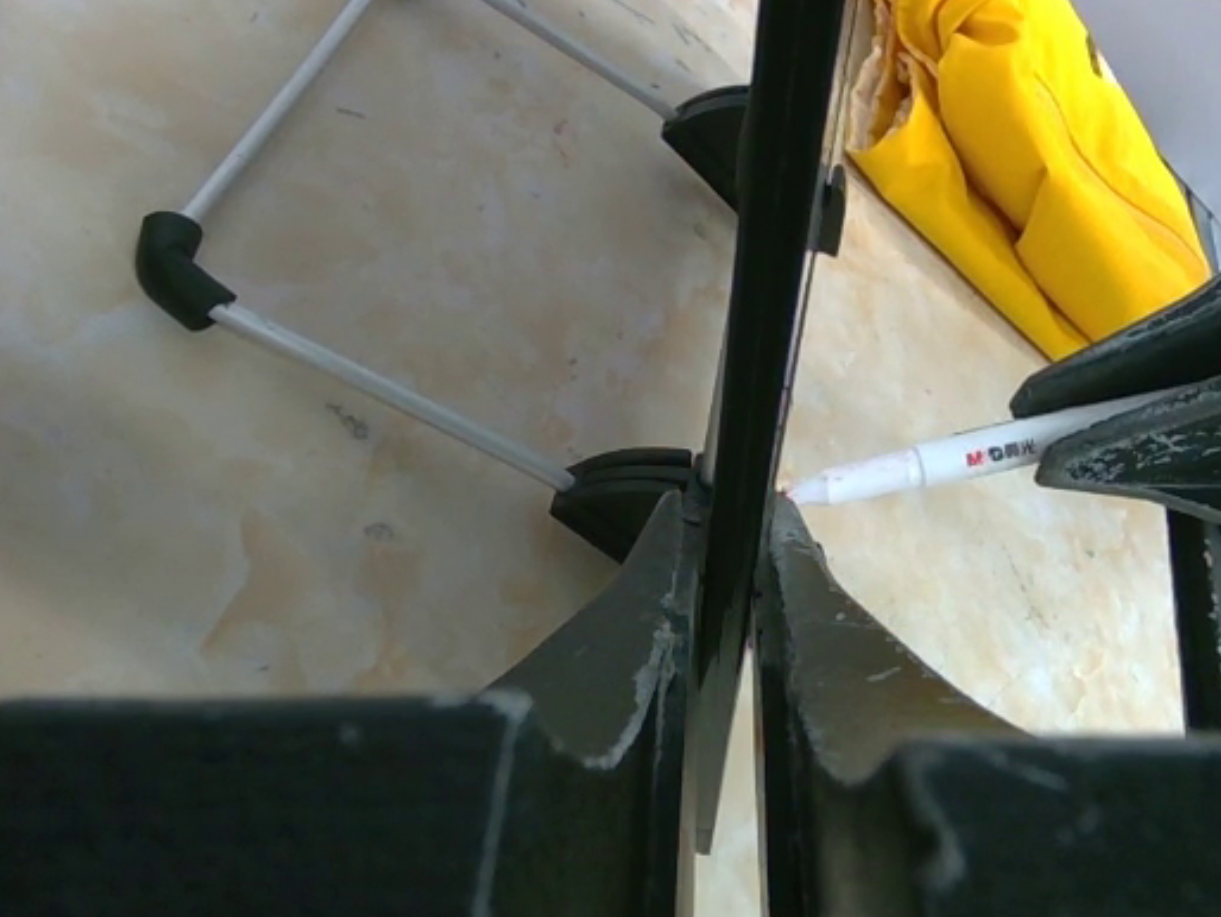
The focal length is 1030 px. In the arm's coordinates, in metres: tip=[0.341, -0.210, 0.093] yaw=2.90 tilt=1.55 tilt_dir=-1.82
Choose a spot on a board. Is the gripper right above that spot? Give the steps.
Board: at (785, 174)
Where the gripper would land: (475, 706)
Error right in the picture ≈ -0.040 m (measured parallel to the ground, though from here the point appears right of the landing spot)
Error up in the picture ≈ -0.015 m (measured parallel to the ground, though from here the point appears above the landing spot)
Picture right, in the arm's axes = (cos(yaw), sin(yaw)) = (cos(2.90), sin(2.90)) = (-0.971, 0.239)
Picture up, in the arm's axes = (-sin(yaw), cos(yaw)) = (-0.239, -0.971)
Move = error right · picture right + error up · picture up = -0.040 · (-0.971, 0.239) + (-0.015) · (-0.239, -0.971) = (0.042, 0.005) m
New position = tip + move = (0.341, -0.210) + (0.042, 0.005) = (0.383, -0.205) m
Distance to move = √(0.042² + 0.005²) = 0.042 m
Lined up (within 0.02 m)? 0.042 ≥ 0.02, so no
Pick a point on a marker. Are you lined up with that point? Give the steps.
Marker: at (951, 459)
Where the gripper would land: (475, 706)
Error right in the picture ≈ 0.068 m
Error up in the picture ≈ 0.046 m
Picture right, in the arm's axes = (cos(yaw), sin(yaw)) = (cos(2.90), sin(2.90)) = (-0.971, 0.239)
Picture up, in the arm's axes = (-sin(yaw), cos(yaw)) = (-0.239, -0.971)
Move = error right · picture right + error up · picture up = 0.068 · (-0.971, 0.239) + 0.046 · (-0.239, -0.971) = (-0.077, -0.028) m
New position = tip + move = (0.341, -0.210) + (-0.077, -0.028) = (0.264, -0.238) m
Distance to move = √((-0.077)² + (-0.028)²) = 0.082 m
Lined up (within 0.02 m)? 0.082 ≥ 0.02, so no
